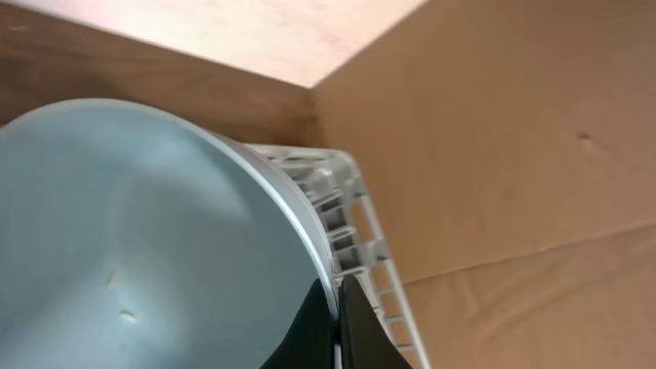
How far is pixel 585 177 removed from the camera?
40.6cm

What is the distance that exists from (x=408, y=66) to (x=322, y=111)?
0.190 m

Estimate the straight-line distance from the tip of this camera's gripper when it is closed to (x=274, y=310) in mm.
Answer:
42

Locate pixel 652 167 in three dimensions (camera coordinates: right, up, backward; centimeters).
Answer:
(36.8, 1.7, -37.0)

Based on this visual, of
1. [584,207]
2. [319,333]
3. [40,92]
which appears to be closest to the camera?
[319,333]

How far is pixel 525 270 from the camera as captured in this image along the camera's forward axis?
17.70 inches

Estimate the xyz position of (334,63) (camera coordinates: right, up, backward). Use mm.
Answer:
(18, 224, -622)

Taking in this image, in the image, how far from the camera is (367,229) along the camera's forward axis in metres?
0.486

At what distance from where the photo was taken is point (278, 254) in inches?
4.84

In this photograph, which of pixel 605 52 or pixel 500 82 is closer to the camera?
pixel 605 52

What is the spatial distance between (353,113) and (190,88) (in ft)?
0.946

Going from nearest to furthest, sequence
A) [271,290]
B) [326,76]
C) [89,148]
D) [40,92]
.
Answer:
[89,148]
[271,290]
[40,92]
[326,76]

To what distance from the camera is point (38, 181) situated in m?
0.106

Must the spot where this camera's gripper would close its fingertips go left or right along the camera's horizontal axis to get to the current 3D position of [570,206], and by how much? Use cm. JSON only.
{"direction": "right", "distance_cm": 31.0}

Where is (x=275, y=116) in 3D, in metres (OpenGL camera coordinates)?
(-0.084, 0.113, -0.563)

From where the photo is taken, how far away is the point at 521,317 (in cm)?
45.5

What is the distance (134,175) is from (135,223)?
2.1cm

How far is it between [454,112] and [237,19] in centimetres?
33.7

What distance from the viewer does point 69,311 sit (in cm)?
12.1

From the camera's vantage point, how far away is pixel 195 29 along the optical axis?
0.431 m

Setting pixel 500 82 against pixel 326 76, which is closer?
pixel 500 82

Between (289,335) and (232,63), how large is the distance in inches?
20.68

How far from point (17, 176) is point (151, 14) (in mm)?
365

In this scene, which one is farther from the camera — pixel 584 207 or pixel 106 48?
pixel 584 207

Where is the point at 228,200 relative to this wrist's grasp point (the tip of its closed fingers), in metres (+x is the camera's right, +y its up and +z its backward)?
(-0.036, 0.028, -0.028)

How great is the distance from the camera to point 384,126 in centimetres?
57.6

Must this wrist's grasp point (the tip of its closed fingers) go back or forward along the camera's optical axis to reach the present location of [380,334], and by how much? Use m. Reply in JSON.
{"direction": "back", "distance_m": 0.033}
